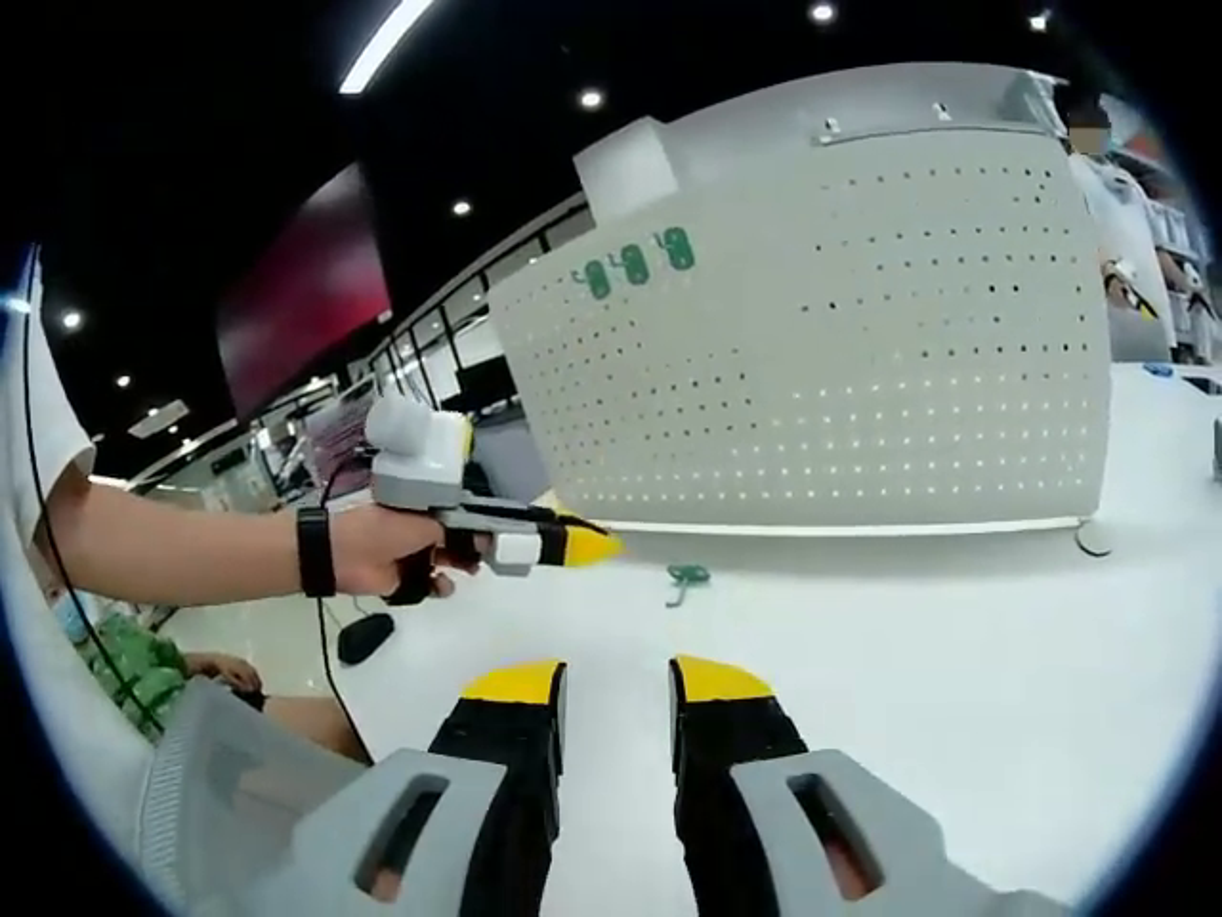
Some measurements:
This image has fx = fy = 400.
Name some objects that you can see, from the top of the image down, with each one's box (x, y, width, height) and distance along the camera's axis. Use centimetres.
white pegboard: [489, 126, 620, 401], 26.7 cm
black wristband: [296, 506, 40, 92], 20.5 cm
black computer mouse: [338, 611, 57, 54], 40.8 cm

